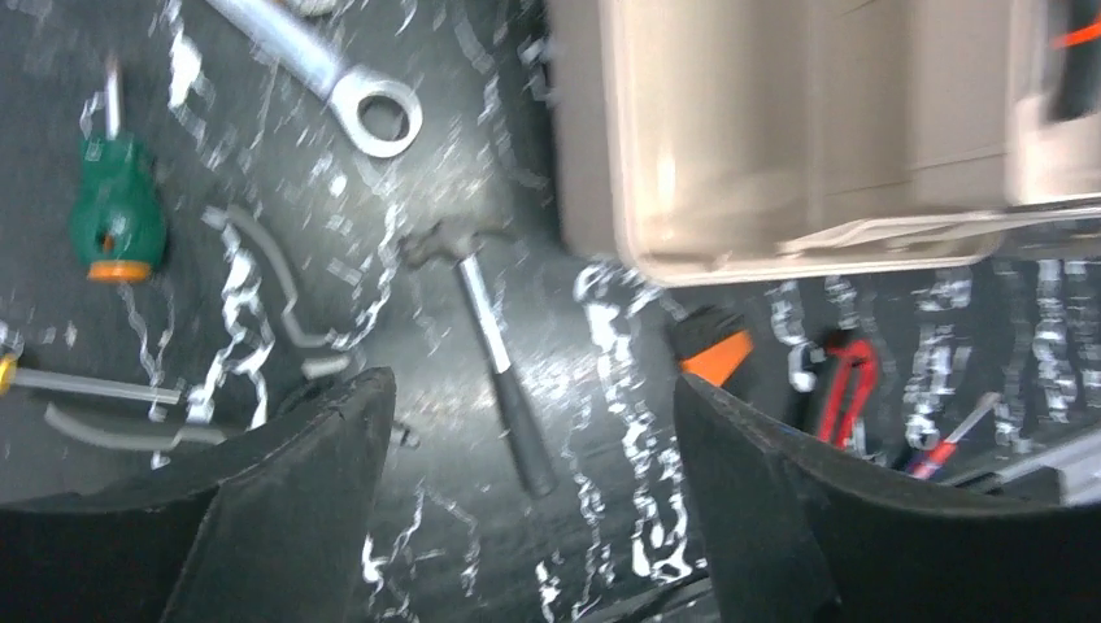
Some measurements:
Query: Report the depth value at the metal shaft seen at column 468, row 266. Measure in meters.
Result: 0.312 m.
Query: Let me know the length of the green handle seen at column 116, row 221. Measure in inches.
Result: 2.4 in.
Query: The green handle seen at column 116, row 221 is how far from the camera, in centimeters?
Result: 23.1 cm.
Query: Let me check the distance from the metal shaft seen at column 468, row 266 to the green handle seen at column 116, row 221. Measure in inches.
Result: 6.3 in.
